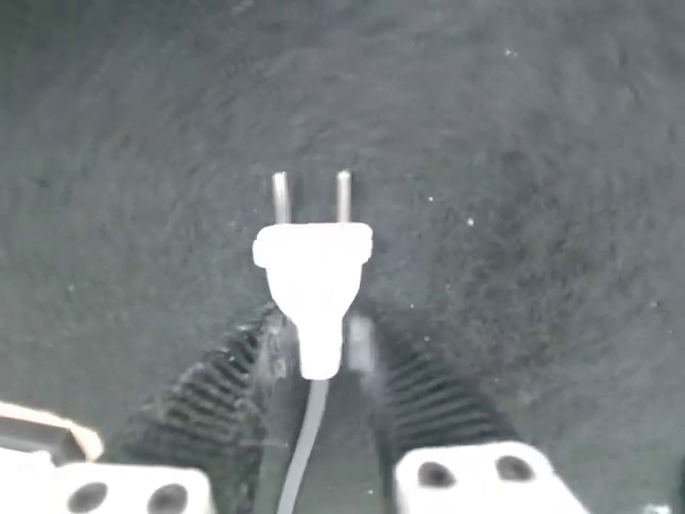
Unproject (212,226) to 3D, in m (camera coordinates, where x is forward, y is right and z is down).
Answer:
(0.113, -0.029, -0.005)

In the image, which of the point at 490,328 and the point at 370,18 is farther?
the point at 490,328

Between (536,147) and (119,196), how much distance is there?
0.309ft

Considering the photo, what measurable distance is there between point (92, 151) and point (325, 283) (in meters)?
0.058

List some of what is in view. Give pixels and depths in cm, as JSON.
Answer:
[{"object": "white plug", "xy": [313, 266], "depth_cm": 10.8}]

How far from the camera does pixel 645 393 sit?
141mm

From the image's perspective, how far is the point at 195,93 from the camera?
0.101 m

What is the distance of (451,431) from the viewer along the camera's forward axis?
0.279 feet

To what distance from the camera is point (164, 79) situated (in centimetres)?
10.0

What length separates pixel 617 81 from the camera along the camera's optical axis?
0.105m

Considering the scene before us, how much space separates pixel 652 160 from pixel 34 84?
13.5 centimetres

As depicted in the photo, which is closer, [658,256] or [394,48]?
[394,48]

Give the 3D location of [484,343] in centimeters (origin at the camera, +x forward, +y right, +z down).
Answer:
(13.0, 4.0, 2.5)

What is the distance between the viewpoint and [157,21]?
0.096 metres

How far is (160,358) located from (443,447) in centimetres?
7.8

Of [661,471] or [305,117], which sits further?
[661,471]

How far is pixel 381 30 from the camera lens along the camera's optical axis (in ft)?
0.322

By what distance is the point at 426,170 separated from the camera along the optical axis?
11.0cm
